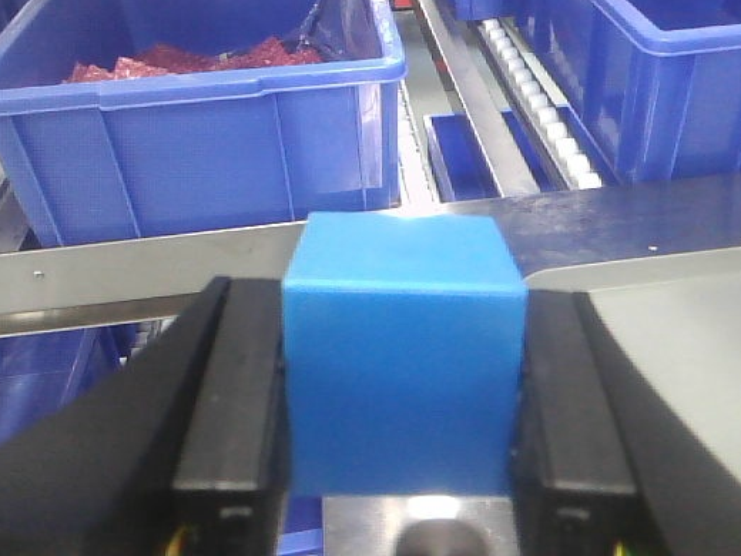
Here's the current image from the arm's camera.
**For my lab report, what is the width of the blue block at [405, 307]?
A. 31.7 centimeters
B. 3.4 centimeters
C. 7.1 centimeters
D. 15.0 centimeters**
B

